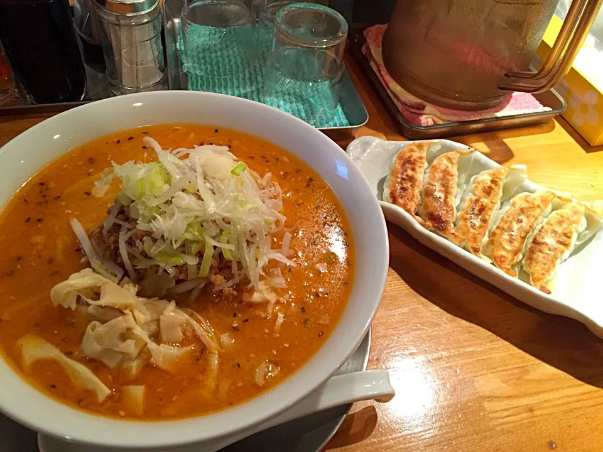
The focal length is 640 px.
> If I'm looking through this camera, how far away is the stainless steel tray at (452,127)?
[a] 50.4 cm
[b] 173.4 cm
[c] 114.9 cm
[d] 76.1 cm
[a] 50.4 cm
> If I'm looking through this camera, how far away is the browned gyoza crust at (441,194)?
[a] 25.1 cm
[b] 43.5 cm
[b] 43.5 cm
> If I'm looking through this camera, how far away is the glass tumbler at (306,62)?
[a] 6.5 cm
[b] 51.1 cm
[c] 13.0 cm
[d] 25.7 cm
[b] 51.1 cm
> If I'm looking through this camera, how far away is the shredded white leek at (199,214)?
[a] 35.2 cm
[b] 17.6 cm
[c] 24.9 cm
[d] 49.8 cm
[a] 35.2 cm
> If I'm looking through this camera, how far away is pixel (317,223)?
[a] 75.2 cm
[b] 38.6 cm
[b] 38.6 cm
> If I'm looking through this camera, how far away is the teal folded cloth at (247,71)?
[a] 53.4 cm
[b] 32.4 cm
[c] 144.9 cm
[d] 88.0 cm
[a] 53.4 cm
